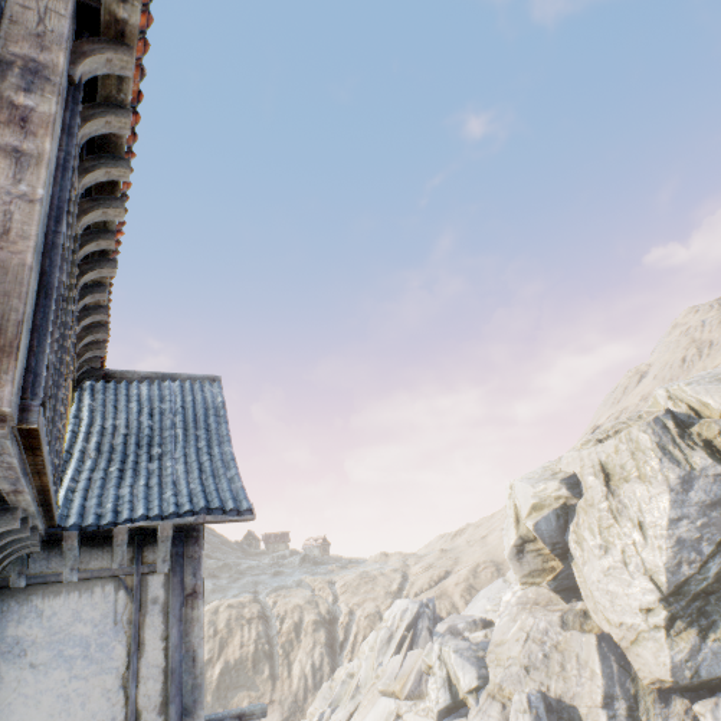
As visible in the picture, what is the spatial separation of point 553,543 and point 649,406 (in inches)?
460

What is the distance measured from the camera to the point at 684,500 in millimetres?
26445

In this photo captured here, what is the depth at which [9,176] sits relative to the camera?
231 cm

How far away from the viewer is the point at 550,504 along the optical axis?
34.8 m

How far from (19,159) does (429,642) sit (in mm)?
43064

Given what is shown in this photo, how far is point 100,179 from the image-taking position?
13.4 ft

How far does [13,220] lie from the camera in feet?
7.28

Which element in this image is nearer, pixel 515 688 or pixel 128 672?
pixel 128 672

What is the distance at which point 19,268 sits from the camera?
2.13 meters

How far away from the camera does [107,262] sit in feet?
17.3

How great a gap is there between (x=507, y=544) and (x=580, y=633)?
361 inches

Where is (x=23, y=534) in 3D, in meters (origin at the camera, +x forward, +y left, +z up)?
(3.59, 2.86, -1.48)

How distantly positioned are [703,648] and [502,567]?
115ft

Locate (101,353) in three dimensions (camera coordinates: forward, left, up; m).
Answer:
(6.90, 4.06, 0.09)

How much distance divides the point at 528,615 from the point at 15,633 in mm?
36387

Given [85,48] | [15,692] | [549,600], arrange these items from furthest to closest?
1. [549,600]
2. [15,692]
3. [85,48]

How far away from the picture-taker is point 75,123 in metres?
2.97

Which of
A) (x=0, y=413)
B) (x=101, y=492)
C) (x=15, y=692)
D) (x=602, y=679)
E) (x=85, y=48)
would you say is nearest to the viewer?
(x=0, y=413)

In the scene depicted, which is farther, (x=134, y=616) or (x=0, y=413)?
(x=134, y=616)

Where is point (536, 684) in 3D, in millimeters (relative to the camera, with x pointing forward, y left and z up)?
(28645, -10929, -20487)

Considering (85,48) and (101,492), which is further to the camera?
(101,492)

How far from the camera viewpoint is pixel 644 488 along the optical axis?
93.4ft

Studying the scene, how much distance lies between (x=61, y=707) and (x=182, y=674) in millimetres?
1231
